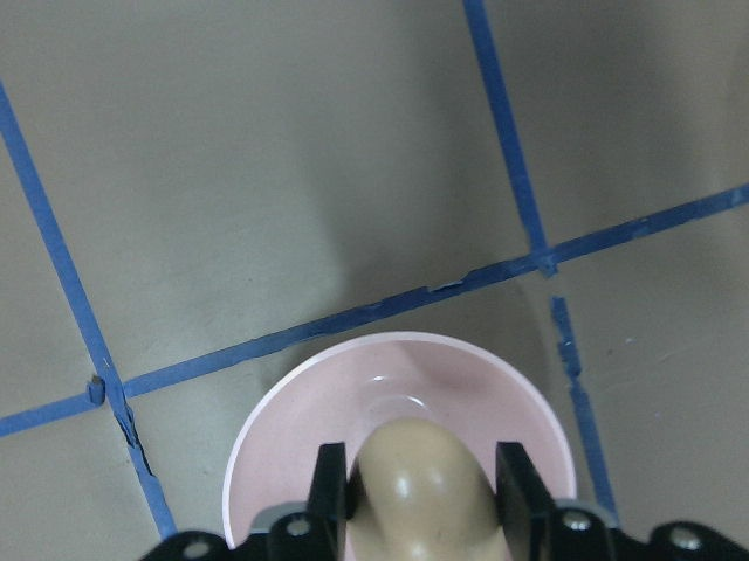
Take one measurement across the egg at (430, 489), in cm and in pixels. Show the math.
True span ≈ 3.7 cm
Opposite edges: (361, 489), (492, 489)
Apparent span = 492 - 361 = 131 px
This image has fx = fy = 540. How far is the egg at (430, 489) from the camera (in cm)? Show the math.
Depth = focal length × true span / apparent span = 540 × 3.7 / 131 = 15.3 cm
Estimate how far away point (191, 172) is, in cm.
29.0
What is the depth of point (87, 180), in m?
0.289
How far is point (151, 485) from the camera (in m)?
0.308
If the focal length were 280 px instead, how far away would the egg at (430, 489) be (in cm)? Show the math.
Depth = focal length × true span / apparent span = 280 × 3.7 / 131 = 7.9 cm
